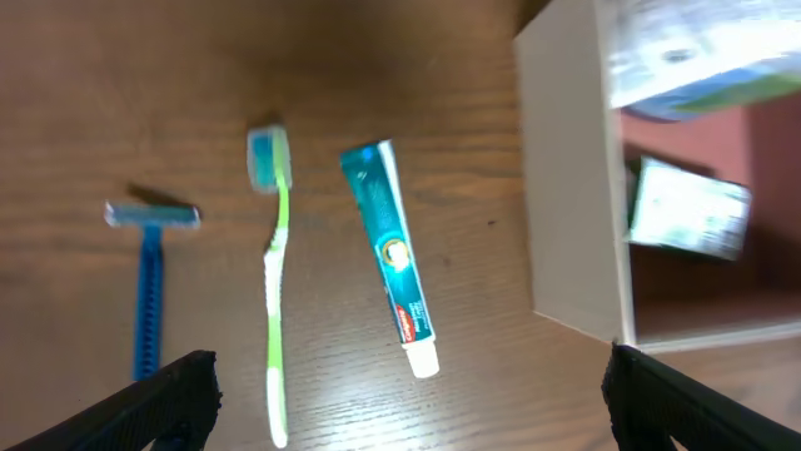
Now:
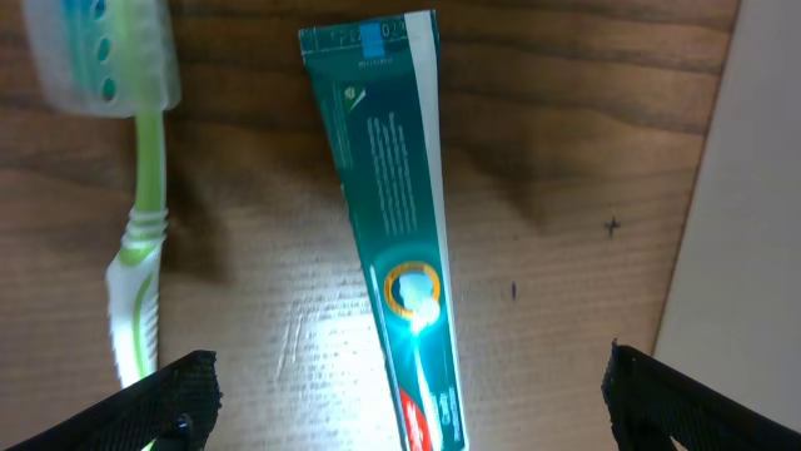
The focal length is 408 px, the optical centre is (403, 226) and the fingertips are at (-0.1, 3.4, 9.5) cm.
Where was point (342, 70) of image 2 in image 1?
[356, 167]
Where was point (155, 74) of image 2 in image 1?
[287, 173]
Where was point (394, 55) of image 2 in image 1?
[376, 159]
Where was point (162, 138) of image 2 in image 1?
[287, 198]
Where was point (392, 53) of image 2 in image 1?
[375, 159]
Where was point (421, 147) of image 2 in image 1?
[390, 193]
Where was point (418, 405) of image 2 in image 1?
[405, 310]
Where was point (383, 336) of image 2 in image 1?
[384, 277]
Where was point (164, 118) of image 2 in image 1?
[288, 191]
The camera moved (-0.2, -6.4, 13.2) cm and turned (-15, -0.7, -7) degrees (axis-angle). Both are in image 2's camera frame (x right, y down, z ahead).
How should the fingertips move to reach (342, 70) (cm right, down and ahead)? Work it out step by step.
Match in image 1: (356, 167)
Lens distortion: small
Without the rotation = (356, 167) rotated by (15, 0.7, 7) degrees = (373, 46)
Disparity in x = 373 - 342 = 31 px
Pixels from centre = 373 - 403 = -30 px
Depth = (focal length * move right - pixels from centre * move ahead) / disparity = (408 * (-0.2) - (-30) * 13.2) / 31 = (-81.6 - (-396)) / 31 = 314.4 / 31 = 10.1 cm
Right of the camera = (x - centre x) * depth / focal length = (342 - 403) * 10.1 / 408 = -1.5 cm
Down from the camera = (y - centre y) * depth / focal length = (70 - 226) * 10.1 / 408 = -3.9 cm
From the fingertips = (right, down, depth) - fingertips = (-1.5, -3.9, 10.1) - (-0.1, 3.4, 9.5) = (-1.4, -7.3, 0.6) cm
Would closing now pinch that exact spot? no
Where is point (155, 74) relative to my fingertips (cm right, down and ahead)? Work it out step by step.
Match in image 1: (287, 173)
Lens distortion: small
Without the rotation = (287, 173) rotated by (15, 0.7, 7) degrees = (298, 43)
Disparity in x = 298 - 155 = 143 px
Pixels from centre = 298 - 403 = -105 px
Depth = (focal length * move right - pixels from centre * move ahead) / disparity = (408 * (-0.2) - (-105) * 13.2) / 143 = (-81.6 - (-1386)) / 143 = 1304.4 / 143 = 9.1 cm
Right of the camera = (x - centre x) * depth / focal length = (155 - 403) * 9.1 / 408 = -5.5 cm
Down from the camera = (y - centre y) * depth / focal length = (74 - 226) * 9.1 / 408 = -3.4 cm
From the fingertips = (right, down, depth) - fingertips = (-5.5, -3.4, 9.1) - (-0.1, 3.4, 9.5) = (-5.4, -6.8, -0.4) cm
Would closing now pinch that exact spot? no
